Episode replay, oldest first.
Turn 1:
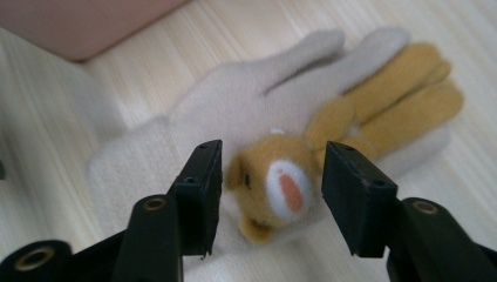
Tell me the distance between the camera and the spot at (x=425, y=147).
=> 14.8 cm
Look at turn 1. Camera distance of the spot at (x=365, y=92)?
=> 14.3 cm
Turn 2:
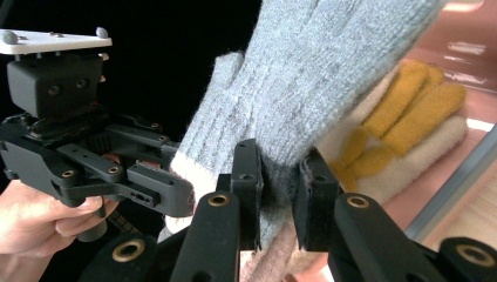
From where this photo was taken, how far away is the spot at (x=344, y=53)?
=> 8.7 cm
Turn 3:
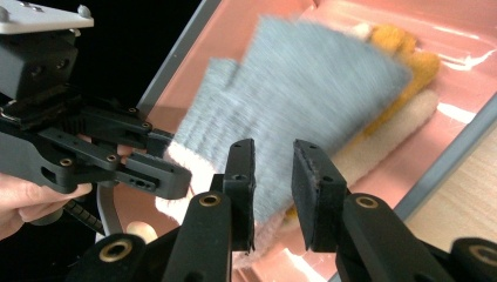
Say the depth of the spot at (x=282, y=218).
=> 15.9 cm
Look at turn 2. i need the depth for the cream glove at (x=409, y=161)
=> 17.3 cm
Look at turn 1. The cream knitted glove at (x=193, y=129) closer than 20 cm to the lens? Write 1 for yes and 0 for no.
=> 1
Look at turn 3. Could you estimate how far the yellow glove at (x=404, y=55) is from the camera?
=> 16.0 cm
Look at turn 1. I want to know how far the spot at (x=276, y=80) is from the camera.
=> 15.2 cm
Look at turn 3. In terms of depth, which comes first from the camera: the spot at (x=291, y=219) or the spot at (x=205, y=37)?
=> the spot at (x=291, y=219)
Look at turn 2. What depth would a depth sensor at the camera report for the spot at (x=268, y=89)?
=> 11.3 cm
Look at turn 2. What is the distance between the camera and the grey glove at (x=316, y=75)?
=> 9.3 cm
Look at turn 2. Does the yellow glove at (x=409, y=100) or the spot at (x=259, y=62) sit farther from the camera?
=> the yellow glove at (x=409, y=100)
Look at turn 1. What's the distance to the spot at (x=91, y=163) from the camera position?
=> 16.5 cm
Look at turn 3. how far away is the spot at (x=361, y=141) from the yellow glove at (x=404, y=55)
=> 6.1 cm
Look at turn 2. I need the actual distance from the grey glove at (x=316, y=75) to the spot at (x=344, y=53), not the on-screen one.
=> 1.1 cm
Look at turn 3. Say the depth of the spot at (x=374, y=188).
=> 17.1 cm
